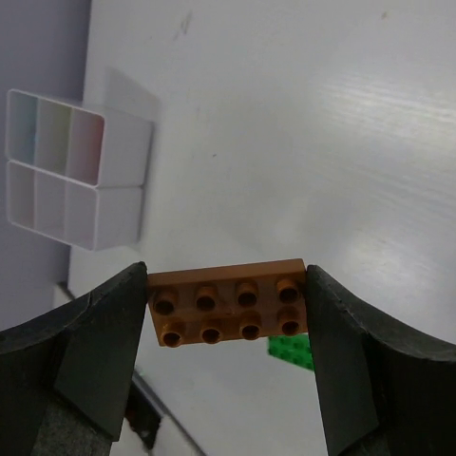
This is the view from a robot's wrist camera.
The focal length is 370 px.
bigger irl out of the white six-compartment container near (76,156) and the brown lego near (243,301): the white six-compartment container
In distance from the camera, the white six-compartment container near (76,156) compared with the brown lego near (243,301) is farther.
Carrying the brown lego near (243,301) to the white six-compartment container near (76,156) means a horizontal move to the left in the frame.
Vertical direction of the brown lego near (243,301) from the white six-compartment container near (76,156) in the frame: down
